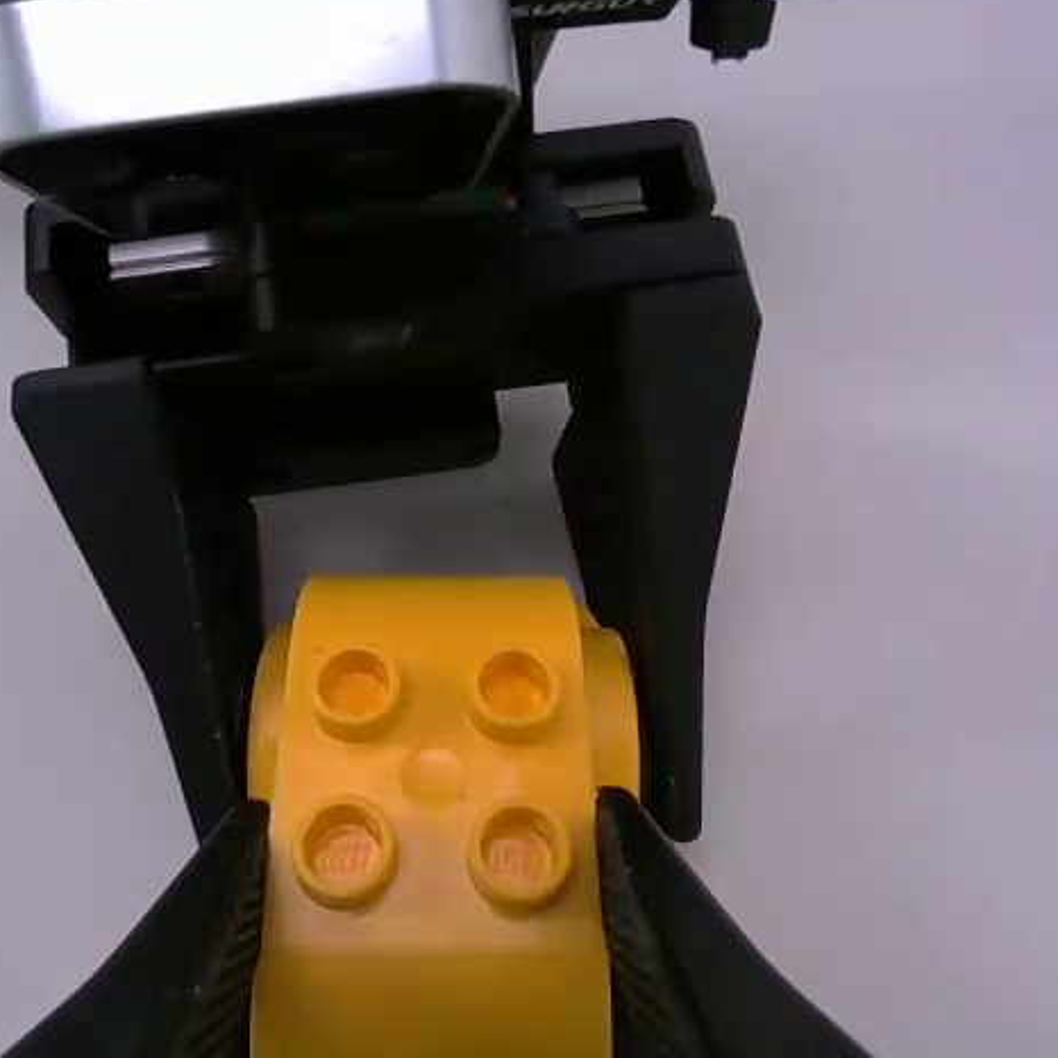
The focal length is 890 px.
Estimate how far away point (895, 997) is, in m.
0.126
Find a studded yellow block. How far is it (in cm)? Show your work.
Location: (443, 723)
Opposite edges: (273, 818), (593, 818)
Apparent size = 593 - 273 = 320 px
True size ≈ 3.2 cm
Distance = focal length · true size / apparent size = 890 · 3.2 / 320 = 8.9 cm
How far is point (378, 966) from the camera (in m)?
0.082
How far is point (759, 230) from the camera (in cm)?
23.8
